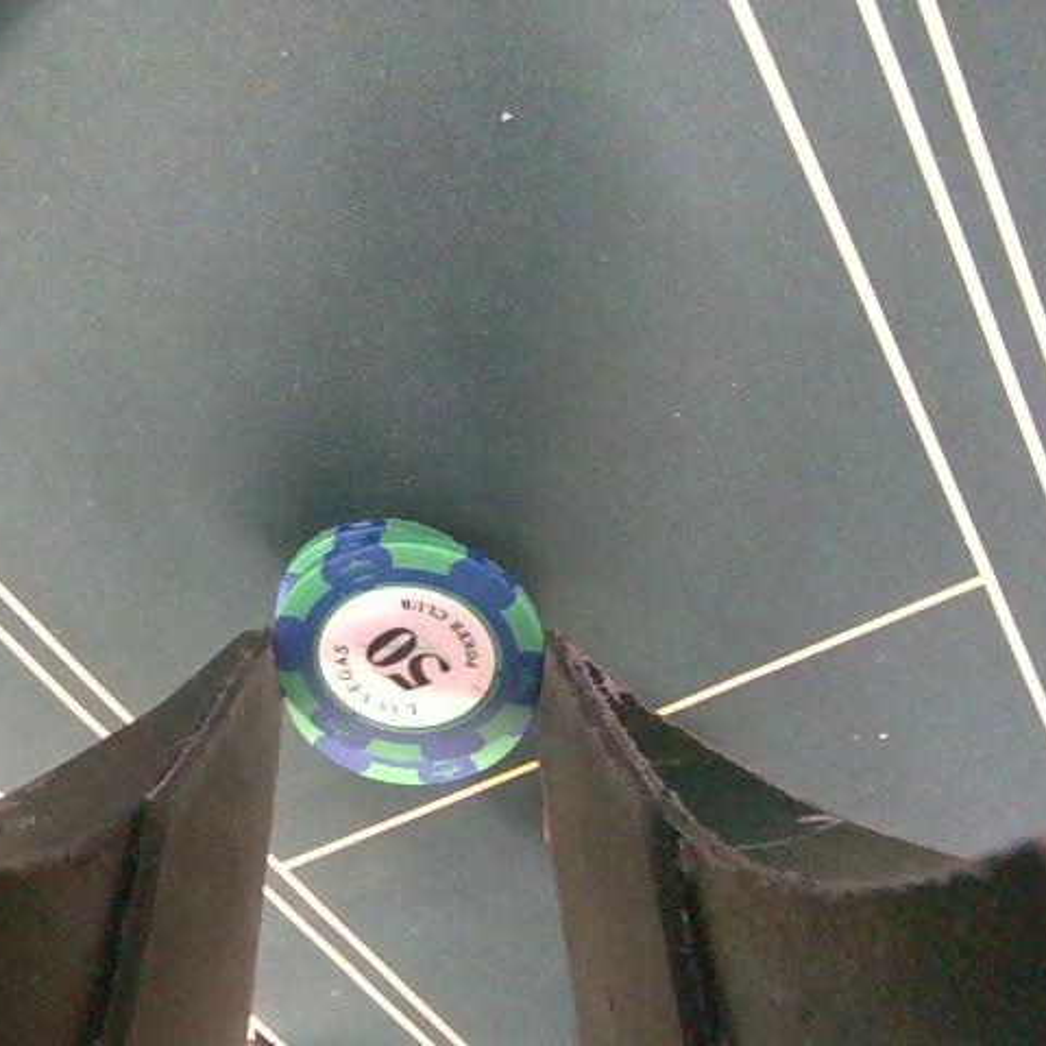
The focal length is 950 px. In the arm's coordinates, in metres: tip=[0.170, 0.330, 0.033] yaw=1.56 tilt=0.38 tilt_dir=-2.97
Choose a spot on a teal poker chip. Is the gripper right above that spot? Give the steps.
Teal poker chip: at (404, 619)
Where the gripper would land: (408, 688)
Gap right in the picture ≈ 0.000 m
Gap up in the picture ≈ 0.012 m
Picture right, in the arm's axes = (cos(yaw), sin(yaw)) = (cos(1.56), sin(1.56)) = (0.011, 1.000)
Picture up, in the arm's axes = (-sin(yaw), cos(yaw)) = (-1.000, 0.011)
Move = gap right × picture right + gap up × picture up = 0.000 × (0.011, 1.000) + 0.012 × (-1.000, 0.011) = (-0.012, 0.000) m
Target = tip + move = (0.170, 0.330) + (-0.012, 0.000) = (0.158, 0.330) m
Length of the move = √((-0.012)² + 0.000²) = 0.012 m
Lined up (within 0.02 m)? 0.012 < 0.02, so yes
